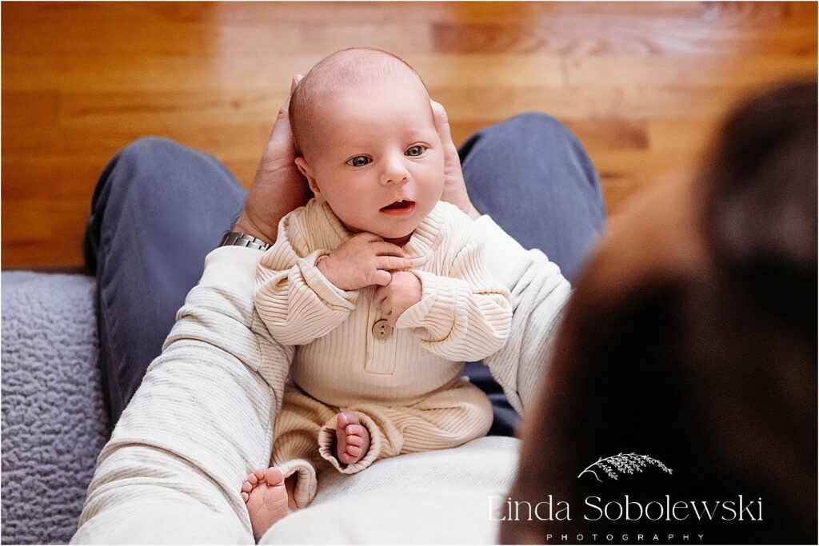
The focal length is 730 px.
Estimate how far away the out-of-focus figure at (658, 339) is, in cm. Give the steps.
Edges: (768, 88), (768, 543)
Real size: about 16.1 cm
Apparent size = 543 - 88 = 455 px
Distance = focal length * real size / apparent size = 730 * 16.1 / 455 = 25.8 cm
